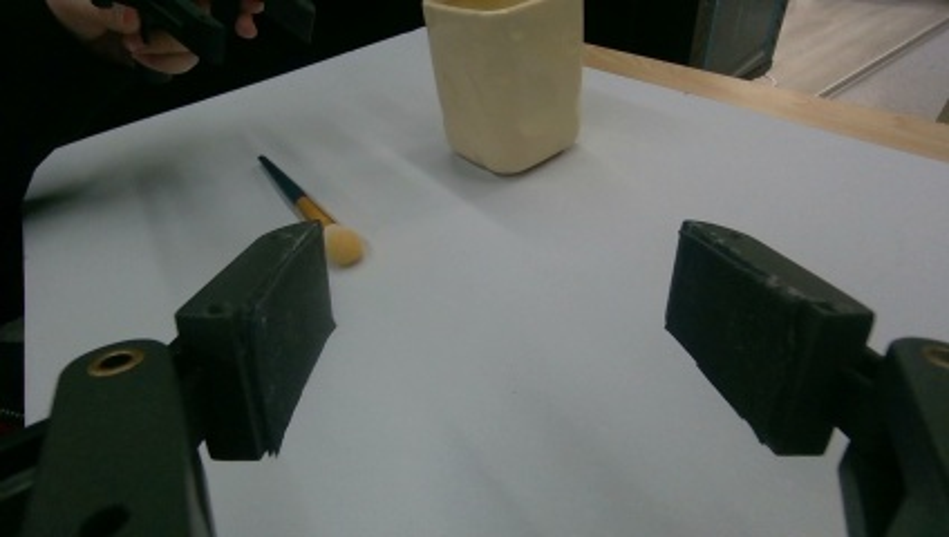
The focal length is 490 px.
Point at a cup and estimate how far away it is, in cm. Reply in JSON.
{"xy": [504, 43], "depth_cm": 28.2}
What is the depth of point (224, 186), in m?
0.39
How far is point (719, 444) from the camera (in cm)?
18.3
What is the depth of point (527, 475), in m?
0.18
